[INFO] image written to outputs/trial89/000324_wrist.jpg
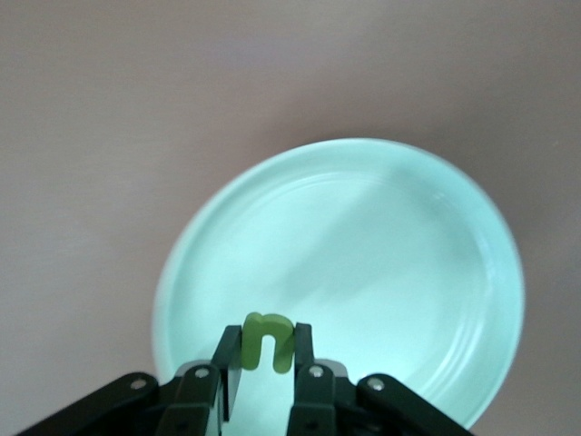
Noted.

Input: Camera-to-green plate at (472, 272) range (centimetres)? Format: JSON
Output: {"value_cm": 20.1}
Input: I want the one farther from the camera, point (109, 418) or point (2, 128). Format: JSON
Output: {"value": "point (2, 128)"}
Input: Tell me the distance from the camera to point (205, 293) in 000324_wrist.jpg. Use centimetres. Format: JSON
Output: {"value_cm": 19.3}
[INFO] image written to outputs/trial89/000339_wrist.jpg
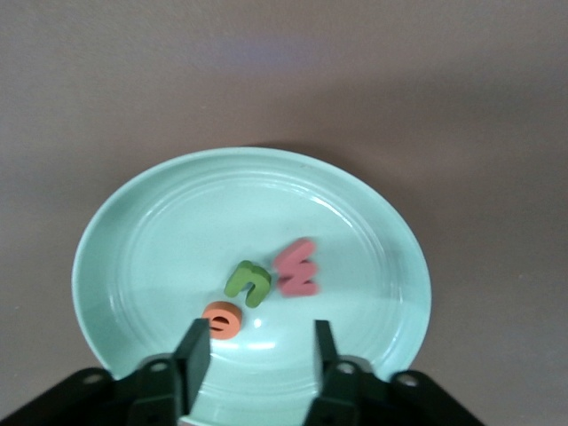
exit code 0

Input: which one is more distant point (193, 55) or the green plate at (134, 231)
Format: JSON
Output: {"value": "green plate at (134, 231)"}
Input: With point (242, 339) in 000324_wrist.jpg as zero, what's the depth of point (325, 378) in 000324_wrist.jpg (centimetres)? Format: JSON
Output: {"value_cm": -3.4}
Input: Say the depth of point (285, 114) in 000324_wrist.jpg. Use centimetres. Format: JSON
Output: {"value_cm": 18.9}
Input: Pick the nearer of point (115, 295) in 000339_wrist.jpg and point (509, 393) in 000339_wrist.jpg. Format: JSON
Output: {"value": "point (115, 295) in 000339_wrist.jpg"}
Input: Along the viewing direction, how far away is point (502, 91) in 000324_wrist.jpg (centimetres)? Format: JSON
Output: {"value_cm": 19.8}
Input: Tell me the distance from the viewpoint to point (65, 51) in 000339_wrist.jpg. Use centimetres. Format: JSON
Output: {"value_cm": 16.2}
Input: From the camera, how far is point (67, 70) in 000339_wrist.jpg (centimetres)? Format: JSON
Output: {"value_cm": 16.5}
